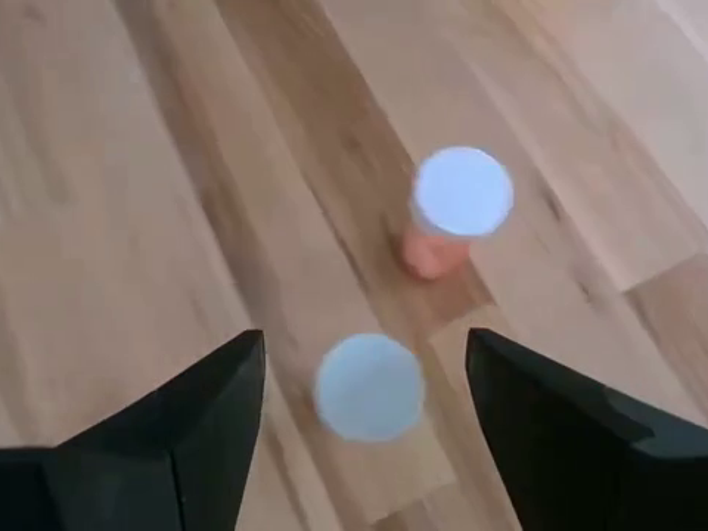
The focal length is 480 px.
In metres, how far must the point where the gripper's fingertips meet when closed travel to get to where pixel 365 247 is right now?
0.082

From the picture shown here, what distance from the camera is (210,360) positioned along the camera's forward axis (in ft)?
0.280

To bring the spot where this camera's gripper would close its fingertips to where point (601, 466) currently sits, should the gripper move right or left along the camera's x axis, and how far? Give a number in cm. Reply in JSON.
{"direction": "right", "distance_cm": 2.7}

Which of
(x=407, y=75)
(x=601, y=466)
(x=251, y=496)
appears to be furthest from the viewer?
(x=407, y=75)

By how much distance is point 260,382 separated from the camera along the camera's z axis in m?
0.097

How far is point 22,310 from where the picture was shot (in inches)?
7.14

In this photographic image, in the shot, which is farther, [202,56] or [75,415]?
[202,56]

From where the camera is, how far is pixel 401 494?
0.540ft

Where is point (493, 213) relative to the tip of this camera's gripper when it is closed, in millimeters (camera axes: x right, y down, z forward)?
(32, -32, 18)

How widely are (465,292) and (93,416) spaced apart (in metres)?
0.147

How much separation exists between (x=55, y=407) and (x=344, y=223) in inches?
5.13

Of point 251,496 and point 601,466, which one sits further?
point 251,496

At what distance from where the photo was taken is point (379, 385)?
0.116m

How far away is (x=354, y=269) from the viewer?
0.185 m

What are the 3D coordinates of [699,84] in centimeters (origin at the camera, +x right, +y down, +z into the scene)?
(14.4, -7.5, 20.5)

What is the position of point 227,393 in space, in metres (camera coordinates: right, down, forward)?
(-0.020, 0.021, 0.076)

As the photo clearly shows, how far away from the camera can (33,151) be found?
0.654ft

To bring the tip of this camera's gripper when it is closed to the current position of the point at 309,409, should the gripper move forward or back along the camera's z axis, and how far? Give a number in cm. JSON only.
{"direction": "forward", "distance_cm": 6.2}

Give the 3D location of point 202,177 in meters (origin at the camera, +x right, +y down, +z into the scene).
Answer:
(-0.063, -0.037, 0.196)

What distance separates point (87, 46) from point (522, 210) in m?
0.207

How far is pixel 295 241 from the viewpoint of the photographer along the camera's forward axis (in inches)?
7.42

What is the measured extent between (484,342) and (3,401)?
0.180 metres

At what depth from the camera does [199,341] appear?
0.178 metres

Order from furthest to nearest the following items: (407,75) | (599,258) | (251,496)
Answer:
(407,75) > (599,258) > (251,496)

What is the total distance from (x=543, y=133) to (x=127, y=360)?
18.9cm

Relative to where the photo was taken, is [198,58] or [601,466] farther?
[198,58]

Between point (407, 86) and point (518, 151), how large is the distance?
0.054 meters
